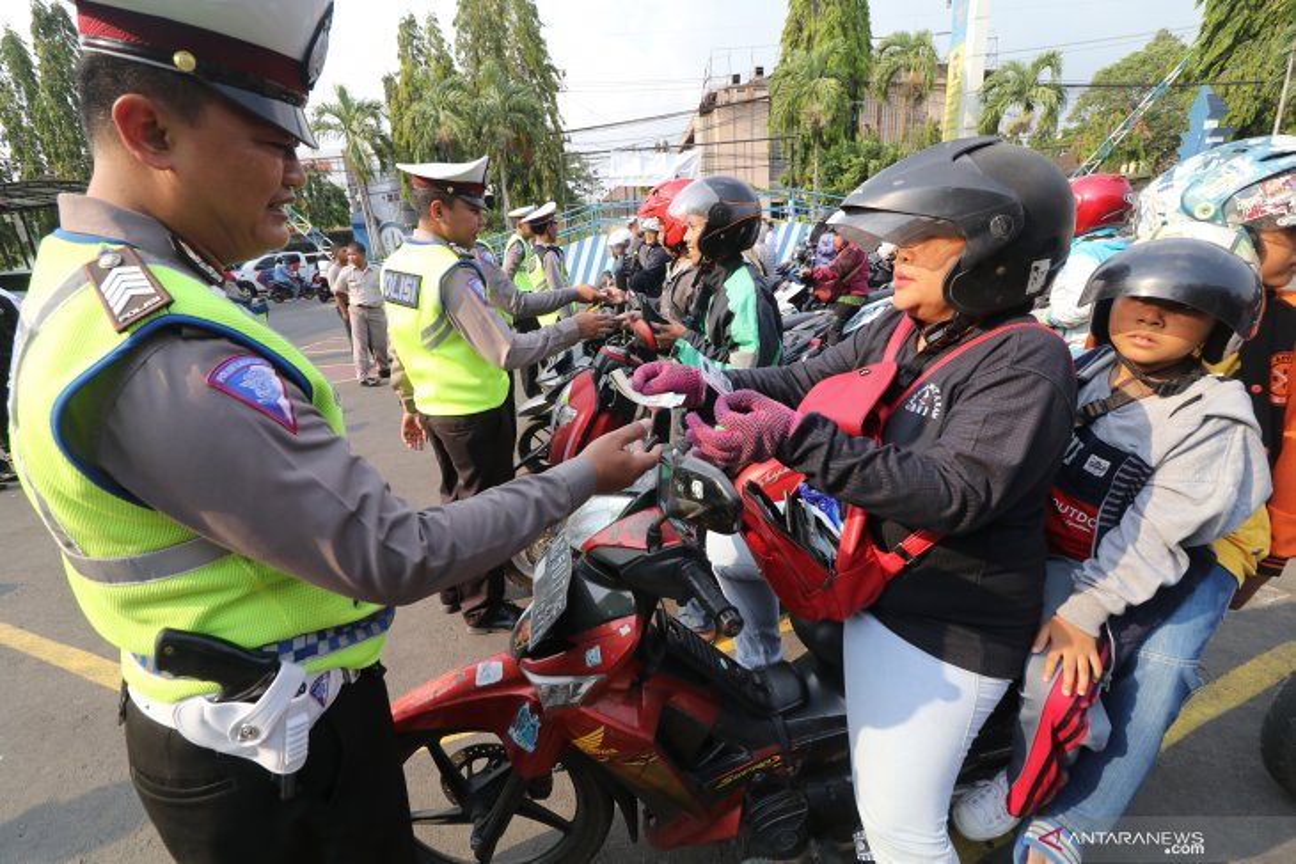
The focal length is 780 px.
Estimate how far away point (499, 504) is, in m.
1.093
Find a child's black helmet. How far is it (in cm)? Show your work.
Position in the image: (1183, 286)
Edges: (1089, 277), (1263, 300)
Apparent size = sqrt((1263 - 1089)**2 + (300 - 277)**2) = 176 px
Actual size ~ 32.1 cm
Distance = focal length * actual size / apparent size = 780 * 32.1 / 176 = 142.3 cm
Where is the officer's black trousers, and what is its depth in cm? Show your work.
Position in the image: (471, 476)
Edges: (473, 623), (474, 414)
Apparent size = sqrt((474 - 473)**2 + (623 - 414)**2) = 209 px
Actual size ~ 74.8 cm
Distance = focal length * actual size / apparent size = 780 * 74.8 / 209 = 279.2 cm
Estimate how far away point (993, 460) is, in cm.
123.2
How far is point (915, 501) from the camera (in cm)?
123.6
